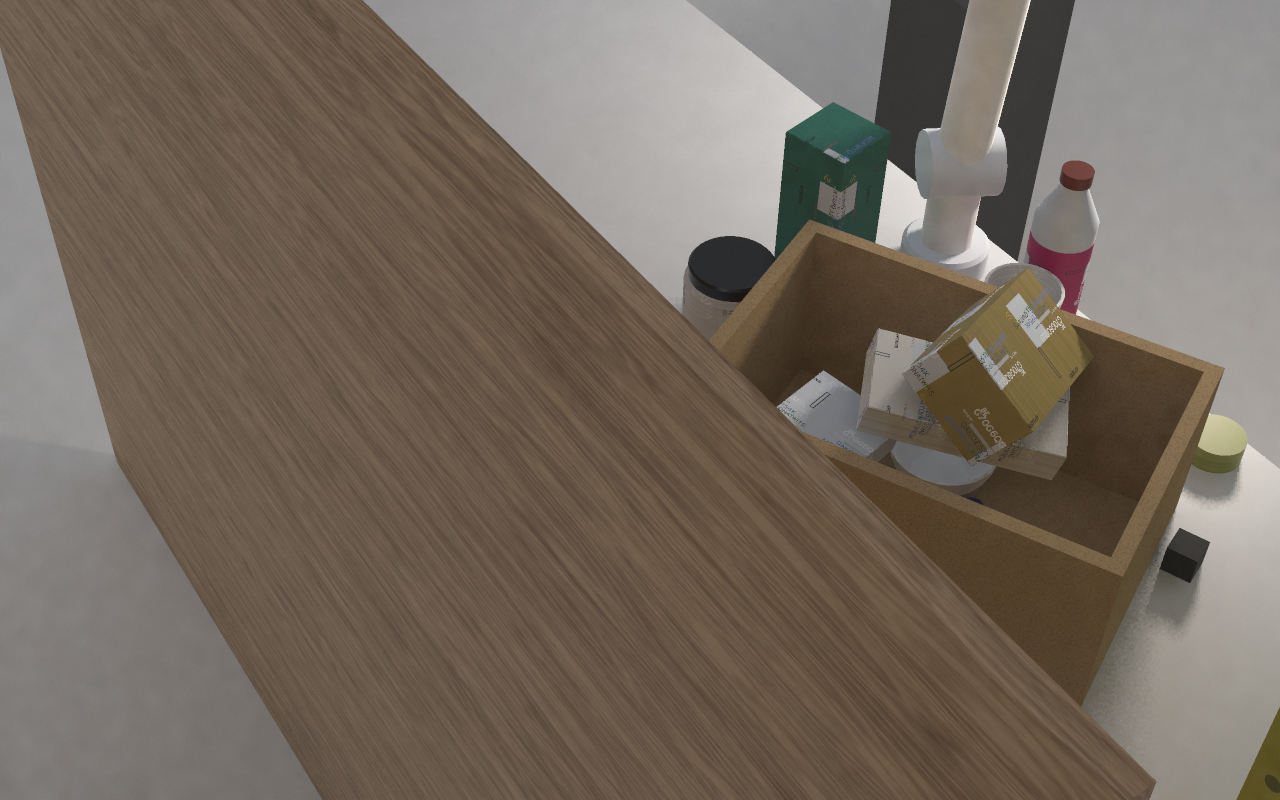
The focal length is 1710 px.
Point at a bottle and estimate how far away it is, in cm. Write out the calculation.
Pixel: (1066, 231)
Edge pixels: (1031, 226), (1094, 241)
Span in the image = √((1094 - 1031)² + (241 - 226)²) = 65 px
Physical span ≈ 6.0 cm
Depth = focal length × physical span / span in the image = 1710 × 6.0 / 65 = 157.8 cm
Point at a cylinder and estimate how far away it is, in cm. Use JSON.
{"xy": [1220, 445], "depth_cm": 154.8}
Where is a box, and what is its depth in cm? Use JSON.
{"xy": [999, 368], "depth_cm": 133.4}
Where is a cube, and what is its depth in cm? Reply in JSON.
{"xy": [1184, 555], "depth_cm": 144.6}
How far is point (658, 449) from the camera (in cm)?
96.9
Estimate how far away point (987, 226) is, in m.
3.10
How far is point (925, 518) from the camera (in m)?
1.31
